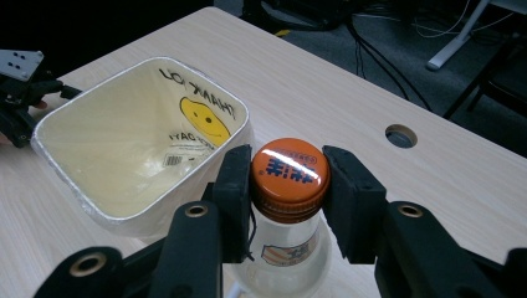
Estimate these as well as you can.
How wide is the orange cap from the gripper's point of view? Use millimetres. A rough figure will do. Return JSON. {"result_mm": 25}
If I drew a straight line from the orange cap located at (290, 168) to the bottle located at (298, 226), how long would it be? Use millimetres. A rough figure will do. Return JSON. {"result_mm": 21}
